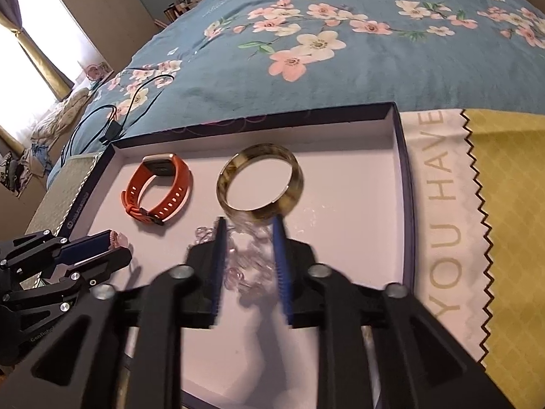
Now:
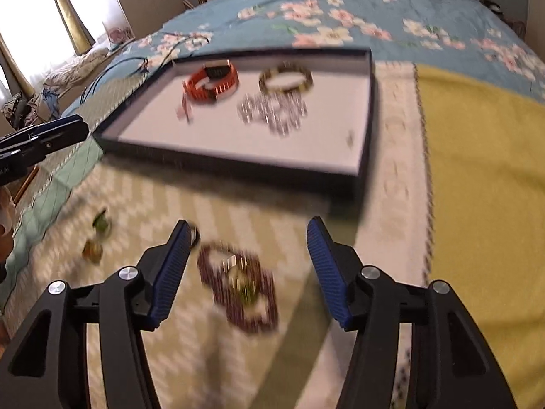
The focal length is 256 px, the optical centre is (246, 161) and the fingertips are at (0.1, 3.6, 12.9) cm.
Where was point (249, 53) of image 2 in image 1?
[201, 126]
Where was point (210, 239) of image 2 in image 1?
out of view
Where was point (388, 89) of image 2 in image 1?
[428, 168]
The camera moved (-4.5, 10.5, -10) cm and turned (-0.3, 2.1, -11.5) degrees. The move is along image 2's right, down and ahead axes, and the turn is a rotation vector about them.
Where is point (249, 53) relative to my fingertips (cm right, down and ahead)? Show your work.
In image 1: (201, 126)
Lens distortion: too large to triangulate
Depth ~ 31.7 cm
Right of the camera ~ 0.3 cm
Down from the camera ~ -14.4 cm
Offset = (right, down, depth) - fingertips = (0.3, -14.4, 31.7) - (0.1, 3.6, 12.9) = (0.2, -18.0, 18.8) cm
If I closed now, would that point be between the fingertips? no
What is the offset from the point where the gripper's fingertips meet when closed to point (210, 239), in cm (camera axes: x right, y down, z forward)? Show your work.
In image 1: out of view, so can't triangulate
Depth ~ 17.3 cm
Right of the camera ~ -2.6 cm
Down from the camera ~ 5.5 cm
Offset = (right, down, depth) - fingertips = (-2.6, 5.5, 17.3) - (0.1, 3.6, 12.9) = (-2.7, 1.9, 4.4) cm
If I closed now, would that point be between the fingertips? no
